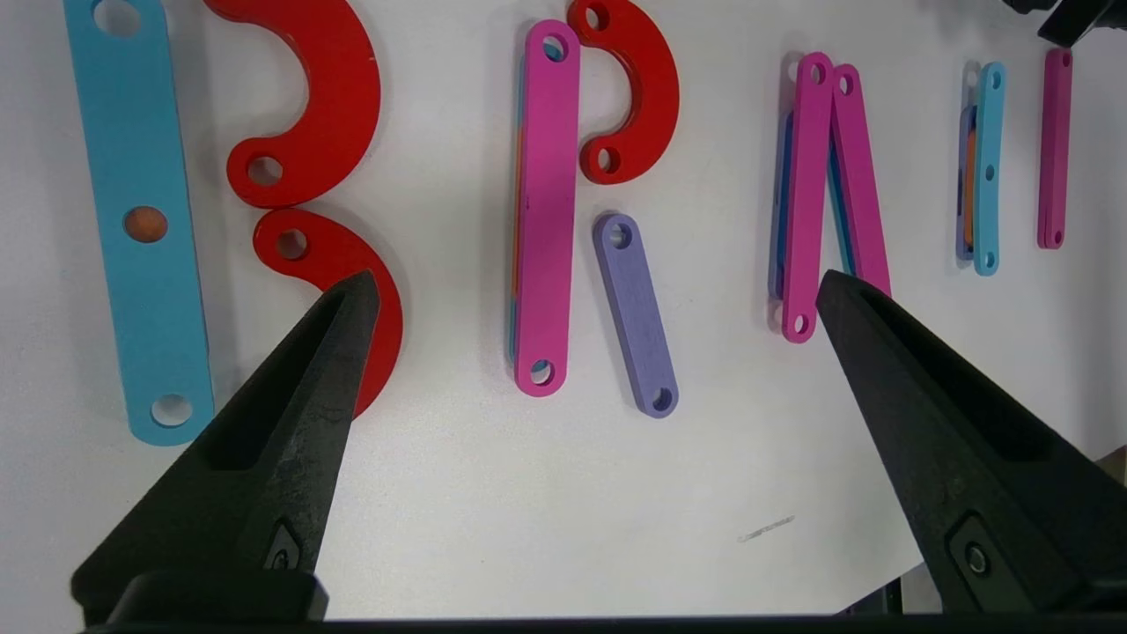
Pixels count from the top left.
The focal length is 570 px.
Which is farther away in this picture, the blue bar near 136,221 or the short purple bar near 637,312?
Of the blue bar near 136,221 and the short purple bar near 637,312, the one with the larger depth is the short purple bar.
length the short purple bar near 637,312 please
Along its longest axis, the short purple bar near 637,312 measures 88 mm.
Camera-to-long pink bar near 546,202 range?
From the lens, the long pink bar near 546,202 is about 200 mm away.
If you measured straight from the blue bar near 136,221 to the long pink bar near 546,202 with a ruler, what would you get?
The estimated distance from the long pink bar near 546,202 to the blue bar near 136,221 is 120 mm.
